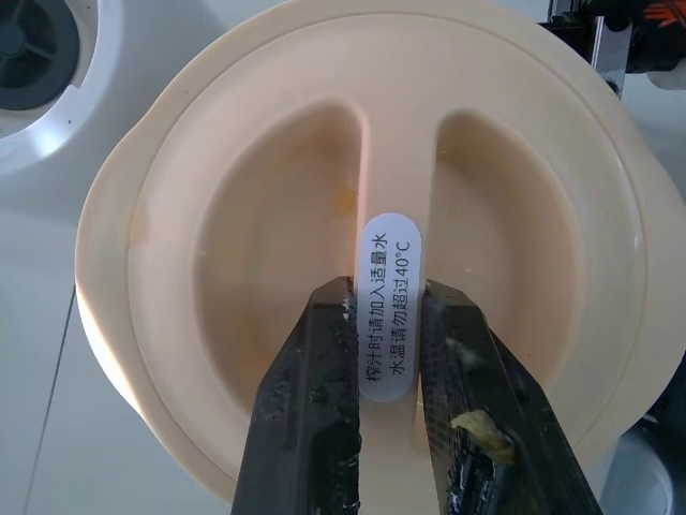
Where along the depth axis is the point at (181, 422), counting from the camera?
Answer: 0.097 m
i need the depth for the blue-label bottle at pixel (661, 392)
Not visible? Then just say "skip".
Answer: skip
